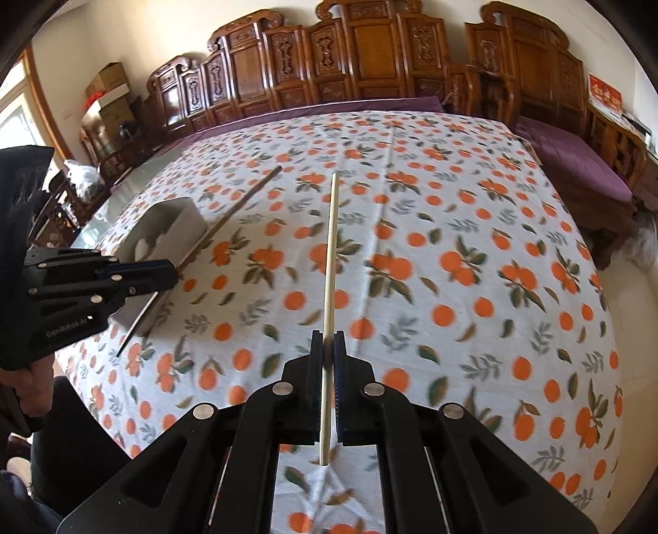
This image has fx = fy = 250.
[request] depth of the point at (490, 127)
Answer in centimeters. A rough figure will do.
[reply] 43 cm
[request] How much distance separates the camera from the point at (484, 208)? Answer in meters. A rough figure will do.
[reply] 0.27 m
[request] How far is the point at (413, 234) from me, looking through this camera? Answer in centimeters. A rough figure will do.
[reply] 27 cm
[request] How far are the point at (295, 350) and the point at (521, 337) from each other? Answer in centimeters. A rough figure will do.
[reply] 20 cm
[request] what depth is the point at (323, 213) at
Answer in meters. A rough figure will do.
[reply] 0.31 m
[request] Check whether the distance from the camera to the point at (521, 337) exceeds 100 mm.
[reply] Yes
